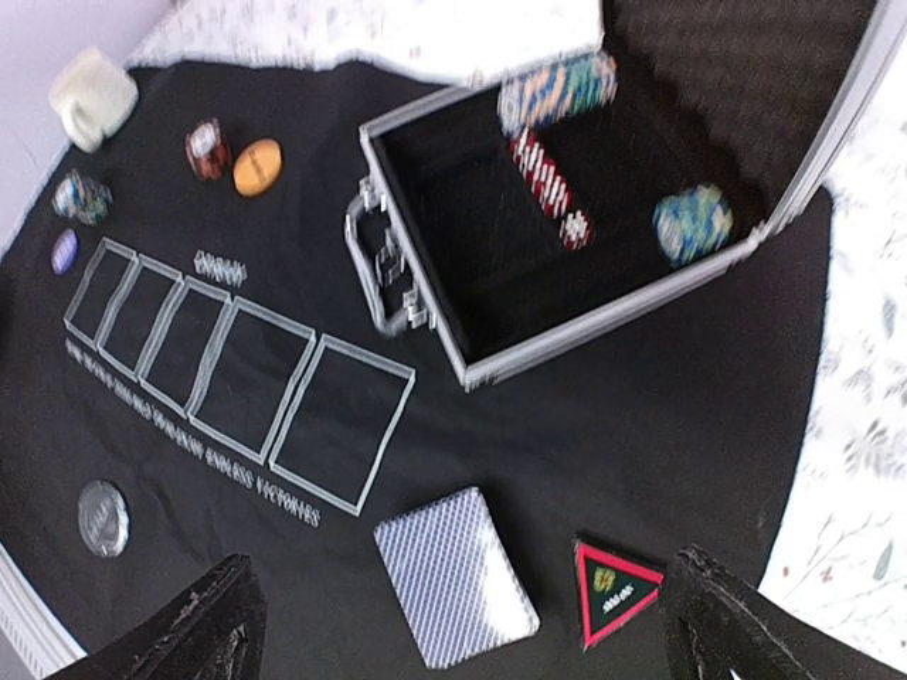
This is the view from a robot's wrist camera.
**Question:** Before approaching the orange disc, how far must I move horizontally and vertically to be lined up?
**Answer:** Needs 6.8 inches to the left and 2.5 inches up to point at the orange disc.

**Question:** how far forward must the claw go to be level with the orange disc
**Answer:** It's 13.9 inches.

